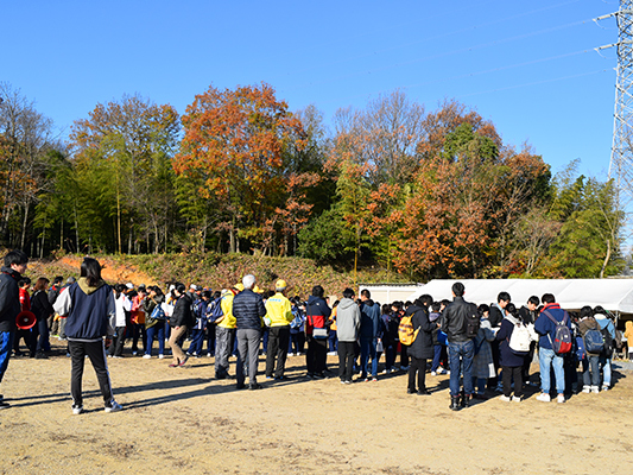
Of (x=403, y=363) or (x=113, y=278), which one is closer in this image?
(x=403, y=363)

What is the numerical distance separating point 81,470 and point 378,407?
4.03 metres

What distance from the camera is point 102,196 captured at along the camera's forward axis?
29.8 meters

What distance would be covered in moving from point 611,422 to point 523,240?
828 inches

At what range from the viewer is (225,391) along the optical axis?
7.58 m

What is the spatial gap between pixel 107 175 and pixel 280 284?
968 inches

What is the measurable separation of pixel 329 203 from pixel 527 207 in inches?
506

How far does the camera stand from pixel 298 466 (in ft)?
14.4

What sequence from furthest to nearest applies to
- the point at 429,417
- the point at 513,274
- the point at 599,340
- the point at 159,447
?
the point at 513,274
the point at 599,340
the point at 429,417
the point at 159,447

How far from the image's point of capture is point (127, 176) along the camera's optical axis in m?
29.5

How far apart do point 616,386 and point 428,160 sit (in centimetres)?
2381

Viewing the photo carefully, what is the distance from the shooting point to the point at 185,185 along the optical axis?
96.3 ft

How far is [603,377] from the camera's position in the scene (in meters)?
9.15

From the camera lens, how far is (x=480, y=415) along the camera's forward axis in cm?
676

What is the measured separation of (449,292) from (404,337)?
10.2 m

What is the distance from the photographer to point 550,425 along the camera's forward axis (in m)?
6.28

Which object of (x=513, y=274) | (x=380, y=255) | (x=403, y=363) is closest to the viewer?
(x=403, y=363)

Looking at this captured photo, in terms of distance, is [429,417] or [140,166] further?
[140,166]

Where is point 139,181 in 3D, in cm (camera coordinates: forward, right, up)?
(2964, -1041, 332)

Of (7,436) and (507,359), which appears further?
(507,359)

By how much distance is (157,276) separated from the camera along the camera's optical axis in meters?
27.1

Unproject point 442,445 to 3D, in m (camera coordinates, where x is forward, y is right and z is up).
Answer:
(5.21, 1.31, -2.16)

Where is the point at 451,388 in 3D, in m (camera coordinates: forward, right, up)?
(6.97, 1.88, -2.10)
